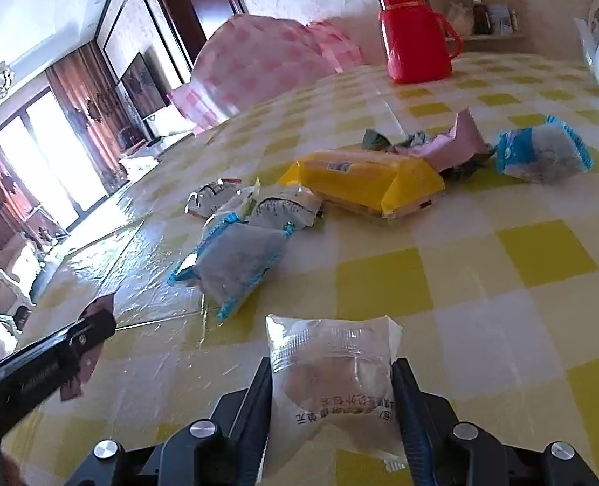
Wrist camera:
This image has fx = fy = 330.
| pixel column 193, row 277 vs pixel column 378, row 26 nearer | Pixel column 193, row 277 |
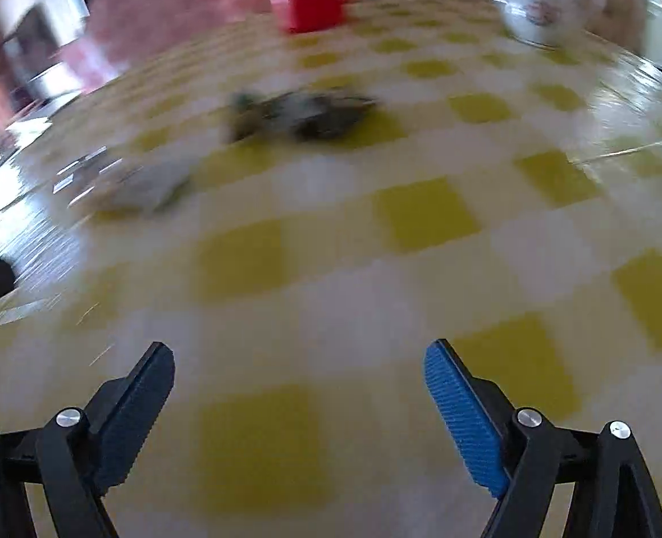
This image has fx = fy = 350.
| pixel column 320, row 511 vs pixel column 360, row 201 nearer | Pixel column 320, row 511 |
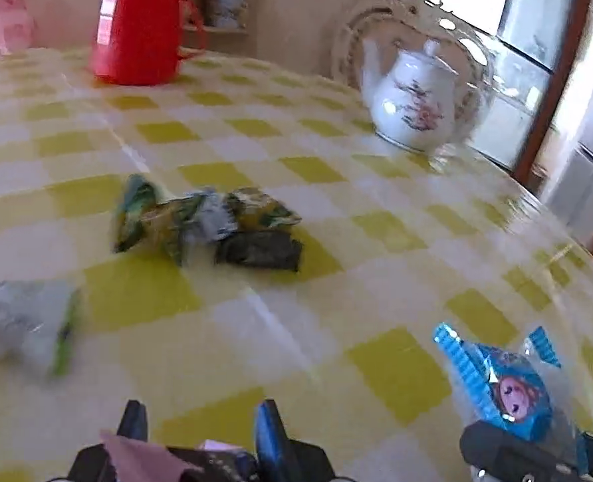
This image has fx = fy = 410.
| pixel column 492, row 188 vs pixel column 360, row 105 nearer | Pixel column 492, row 188 |
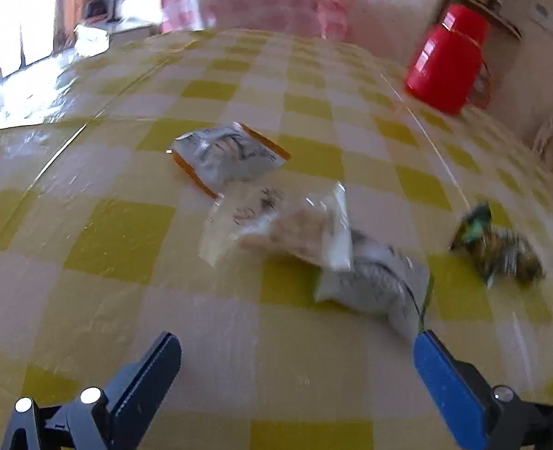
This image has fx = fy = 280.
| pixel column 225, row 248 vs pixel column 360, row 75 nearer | Pixel column 225, row 248 |
